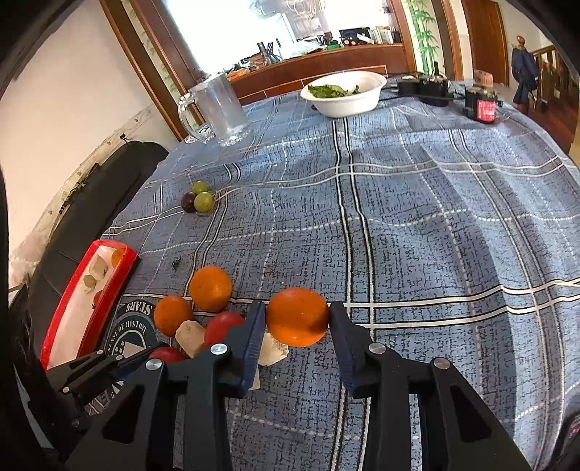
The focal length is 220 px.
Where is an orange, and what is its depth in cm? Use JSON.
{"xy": [297, 317], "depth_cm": 10.9}
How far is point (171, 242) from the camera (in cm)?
25.9
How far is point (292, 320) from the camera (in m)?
0.109
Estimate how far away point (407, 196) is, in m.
0.176
